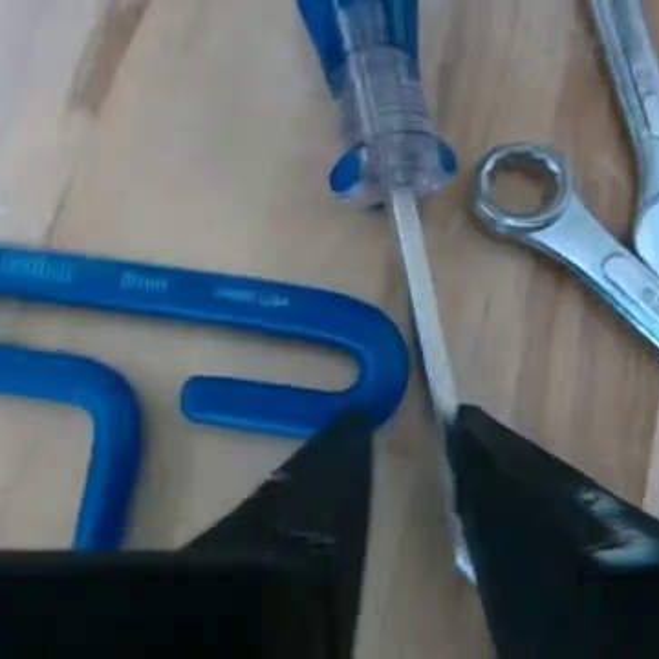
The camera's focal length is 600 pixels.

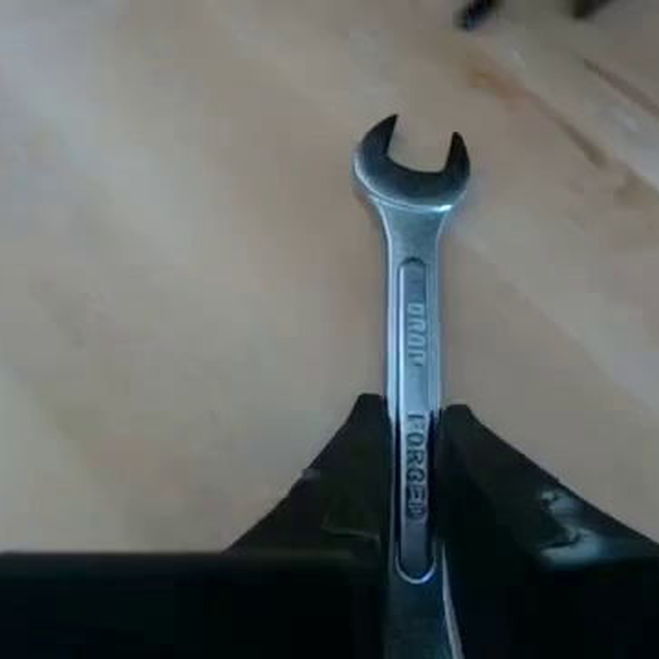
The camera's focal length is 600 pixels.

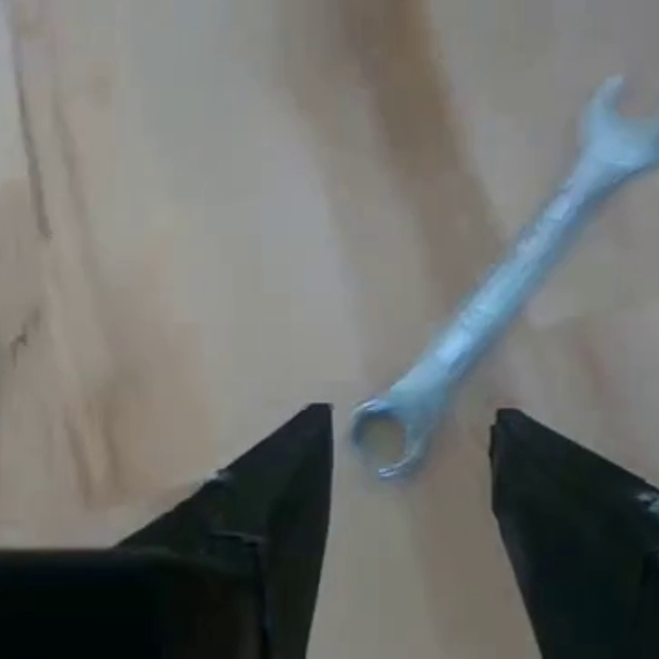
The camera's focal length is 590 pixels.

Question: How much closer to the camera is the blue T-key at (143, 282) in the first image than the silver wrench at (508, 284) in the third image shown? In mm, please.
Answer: 43 mm

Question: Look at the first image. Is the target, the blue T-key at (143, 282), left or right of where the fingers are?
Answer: Left

